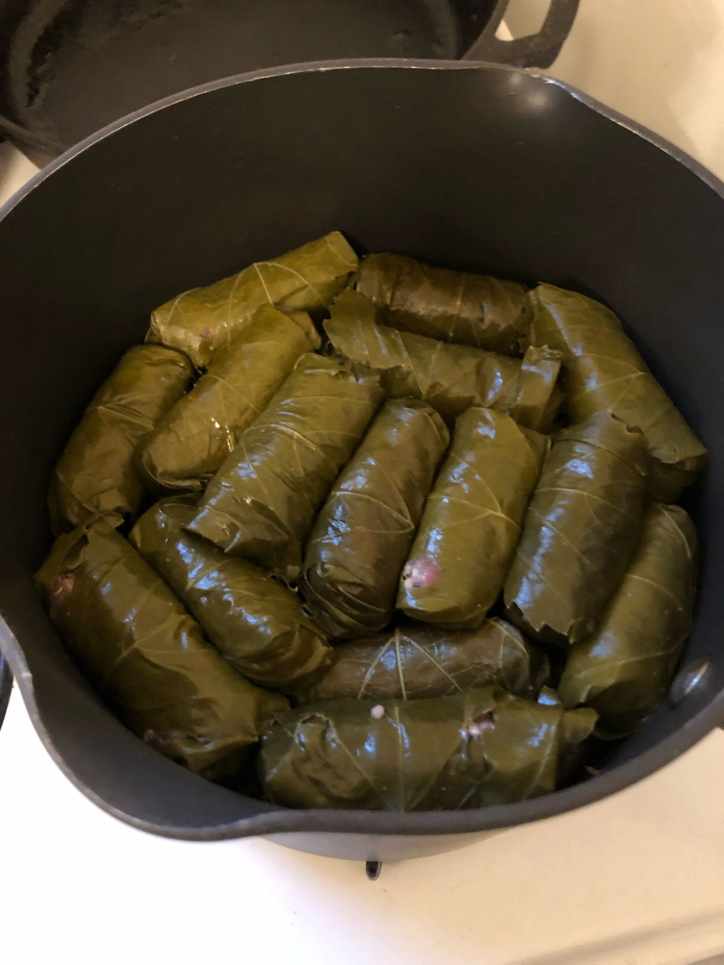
Q: Less than 10cm between the lens and the stuffed grape leaf roll at [422, 751]?
A: No
Q: Quick one: depth of the spot at [397, 628]? Measure in cm. Digits only.
A: 29.1
Q: Tell me the distance from the viewpoint to the spot at [206, 633]. Measure in cm. Digits only.
A: 28.6
Q: I want to know how far the spot at [373, 336] is from the camera. Measure in cm. Digits only.
A: 33.5
Q: What is the depth value of the spot at [438, 100]? Measure in cm. Digits only.
A: 29.6
